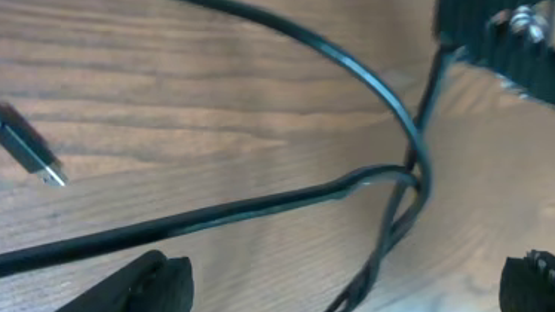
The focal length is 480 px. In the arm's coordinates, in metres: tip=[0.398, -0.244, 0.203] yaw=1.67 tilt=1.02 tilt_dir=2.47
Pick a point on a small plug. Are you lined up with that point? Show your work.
Small plug: pixel (14, 132)
Going straight down, the gripper lands at: (20, 232)
Gap right in the picture ≈ -0.009 m
Gap up in the picture ≈ 0.048 m
Picture right, in the arm's axes = (cos(yaw), sin(yaw)) = (cos(1.67), sin(1.67)) = (-0.099, 0.995)
Picture up, in the arm's axes = (-sin(yaw), cos(yaw)) = (-0.995, -0.099)
Move = gap right · picture right + gap up · picture up = -0.009 · (-0.099, 0.995) + 0.048 · (-0.995, -0.099) = (-0.047, -0.014) m
New position = tip + move = (0.398, -0.244) + (-0.047, -0.014) = (0.351, -0.258) m
Distance to move = √((-0.047)² + (-0.014)²) = 0.049 m
Lined up (within 0.02 m)? 0.049 ≥ 0.02, so no
